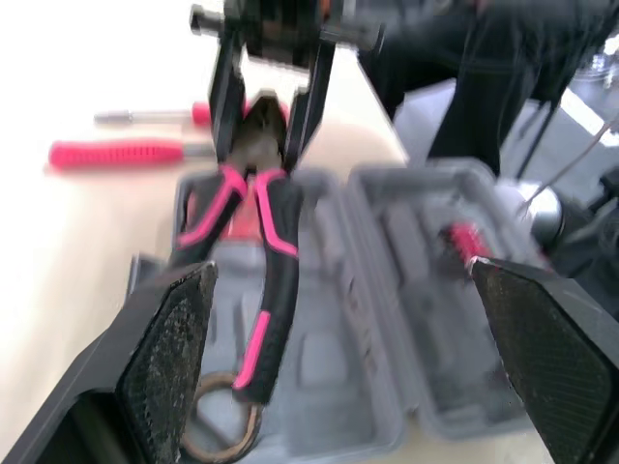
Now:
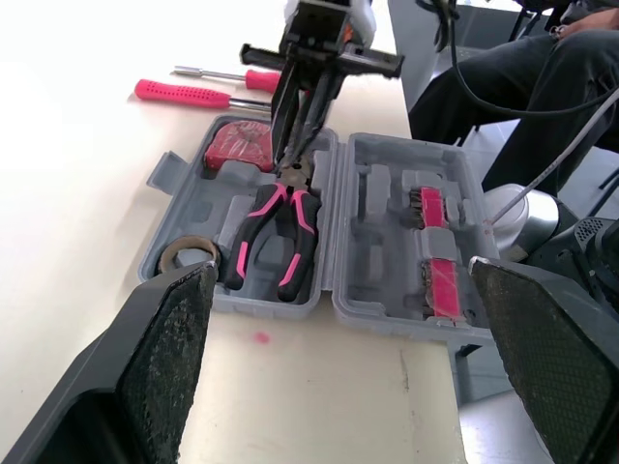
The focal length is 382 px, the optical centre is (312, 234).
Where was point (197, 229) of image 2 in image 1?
[212, 360]
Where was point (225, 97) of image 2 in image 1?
[175, 147]
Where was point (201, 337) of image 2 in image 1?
on the gripper
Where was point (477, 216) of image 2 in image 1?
[523, 245]
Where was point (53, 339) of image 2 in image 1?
out of view
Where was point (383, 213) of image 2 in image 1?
[426, 273]
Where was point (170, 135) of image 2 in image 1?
[119, 218]
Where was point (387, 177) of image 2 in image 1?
[412, 221]
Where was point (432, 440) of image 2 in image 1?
out of view
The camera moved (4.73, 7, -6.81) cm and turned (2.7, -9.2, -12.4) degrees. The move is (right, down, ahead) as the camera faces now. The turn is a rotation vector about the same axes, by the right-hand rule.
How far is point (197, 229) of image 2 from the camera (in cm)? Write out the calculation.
Match in image 1: (212, 360)
Lens distortion: small
With the camera's turn undone = (212, 360) rotated by (-2.7, 9.2, 12.4) degrees = (248, 358)
Disparity in y = 358 - 229 = 129 px
Pixels from centre = 358 - 234 = 124 px
Depth = (focal length × move down - pixels from centre × move ahead) / disparity = (382 × 7 - 124 × (-6.81)) / 129 = (2674 - (-844.44)) / 129 = 3518.44 / 129 = 27.3 cm
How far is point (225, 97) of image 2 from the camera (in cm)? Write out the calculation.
Match in image 1: (175, 147)
Lens distortion: small
With the camera's turn undone = (175, 147) rotated by (-2.7, 9.2, 12.4) degrees = (260, 149)
Disparity in y = 149 - 97 = 52 px
Pixels from centre = 149 - 234 = -85 px
Depth = (focal length × move down - pixels from centre × move ahead) / disparity = (382 × 7 - (-85) × (-6.81)) / 52 = (2674 - 578.85) / 52 = 2095.15 / 52 = 40.3 cm
